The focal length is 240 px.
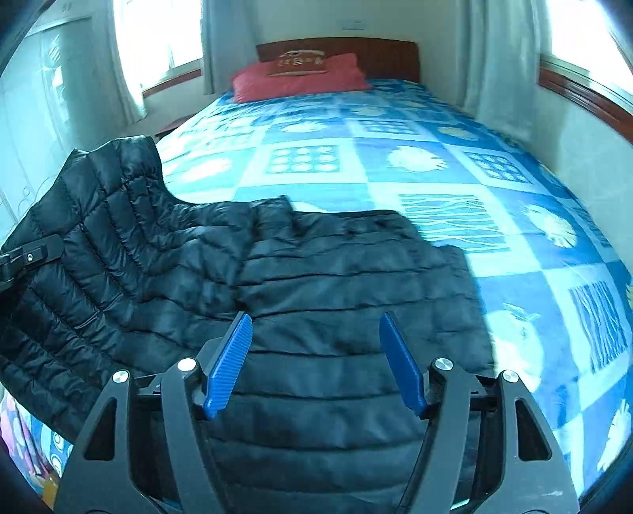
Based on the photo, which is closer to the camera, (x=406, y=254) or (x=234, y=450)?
(x=234, y=450)

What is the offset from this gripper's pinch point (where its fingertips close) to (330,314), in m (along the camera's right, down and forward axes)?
(0.011, 0.016, 0.082)

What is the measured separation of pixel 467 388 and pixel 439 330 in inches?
5.93

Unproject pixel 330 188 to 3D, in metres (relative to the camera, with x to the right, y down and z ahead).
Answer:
(0.021, -0.112, 0.395)

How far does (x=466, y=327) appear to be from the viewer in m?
0.191

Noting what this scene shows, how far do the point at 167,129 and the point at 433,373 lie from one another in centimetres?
194.9

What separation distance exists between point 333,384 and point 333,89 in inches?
52.50

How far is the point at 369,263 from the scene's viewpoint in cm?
25.1

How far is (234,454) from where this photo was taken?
0.130m

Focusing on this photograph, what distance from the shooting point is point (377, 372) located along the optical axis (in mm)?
171

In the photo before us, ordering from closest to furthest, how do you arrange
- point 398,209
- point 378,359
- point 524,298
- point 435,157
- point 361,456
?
point 361,456, point 378,359, point 524,298, point 398,209, point 435,157

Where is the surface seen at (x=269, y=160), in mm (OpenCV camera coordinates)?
(-104, -204, 492)

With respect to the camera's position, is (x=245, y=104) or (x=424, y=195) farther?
(x=245, y=104)

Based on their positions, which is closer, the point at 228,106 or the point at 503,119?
the point at 503,119

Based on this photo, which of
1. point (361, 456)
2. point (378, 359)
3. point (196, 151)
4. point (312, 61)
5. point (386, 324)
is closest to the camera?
point (386, 324)

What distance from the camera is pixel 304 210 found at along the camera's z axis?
1.165 ft

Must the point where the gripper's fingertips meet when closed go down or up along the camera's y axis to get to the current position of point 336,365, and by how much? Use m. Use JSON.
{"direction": "down", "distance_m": 0.051}

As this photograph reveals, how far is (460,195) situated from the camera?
36.1 cm

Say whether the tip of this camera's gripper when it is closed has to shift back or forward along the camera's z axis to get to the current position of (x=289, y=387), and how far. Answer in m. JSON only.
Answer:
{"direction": "forward", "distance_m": 0.039}

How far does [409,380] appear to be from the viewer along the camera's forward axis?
74 mm

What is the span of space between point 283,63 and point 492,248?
1.427m

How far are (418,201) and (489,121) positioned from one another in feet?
1.705

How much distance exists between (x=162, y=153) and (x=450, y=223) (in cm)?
87.9

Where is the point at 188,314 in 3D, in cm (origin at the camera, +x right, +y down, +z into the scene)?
(-13.1, 6.1, 21.7)

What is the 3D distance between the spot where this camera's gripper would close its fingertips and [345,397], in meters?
0.079

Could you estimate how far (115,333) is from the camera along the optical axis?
188 mm

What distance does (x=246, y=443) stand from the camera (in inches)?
5.39
